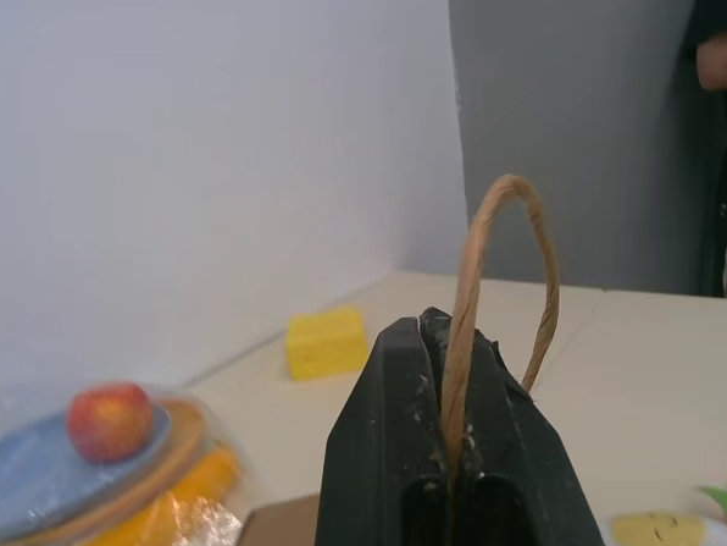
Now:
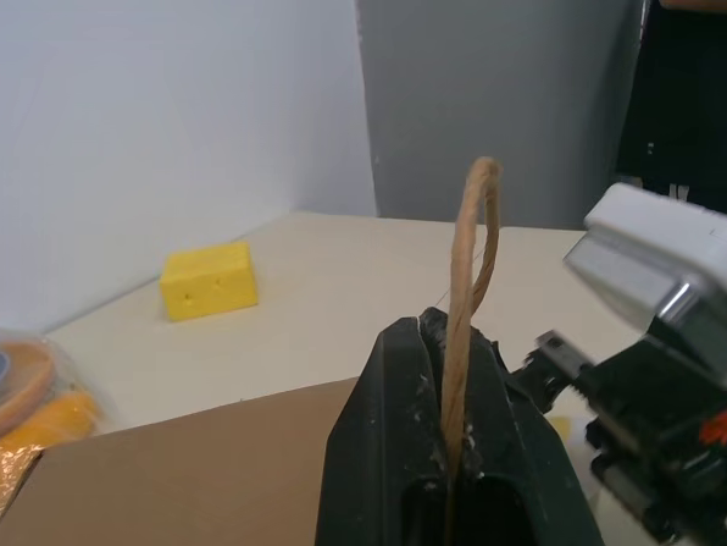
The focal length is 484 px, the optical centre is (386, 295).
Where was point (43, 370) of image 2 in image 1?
[198, 429]
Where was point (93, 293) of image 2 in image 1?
[225, 351]
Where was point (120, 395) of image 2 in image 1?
[255, 451]
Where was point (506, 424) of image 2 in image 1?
on the gripper
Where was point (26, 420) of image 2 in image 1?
[187, 473]
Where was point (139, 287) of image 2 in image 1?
[262, 345]
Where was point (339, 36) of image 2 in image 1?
[438, 105]
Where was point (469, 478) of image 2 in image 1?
on the gripper
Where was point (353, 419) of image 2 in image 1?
on the gripper
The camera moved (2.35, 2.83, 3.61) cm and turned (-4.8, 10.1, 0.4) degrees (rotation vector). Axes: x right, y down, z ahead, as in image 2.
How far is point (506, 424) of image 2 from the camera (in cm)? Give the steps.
In image 1: it moves with the camera, so can't triangulate
Depth by eye: about 6.2 cm
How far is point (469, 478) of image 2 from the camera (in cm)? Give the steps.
In image 1: it moves with the camera, so can't triangulate
Depth by eye: about 5.7 cm
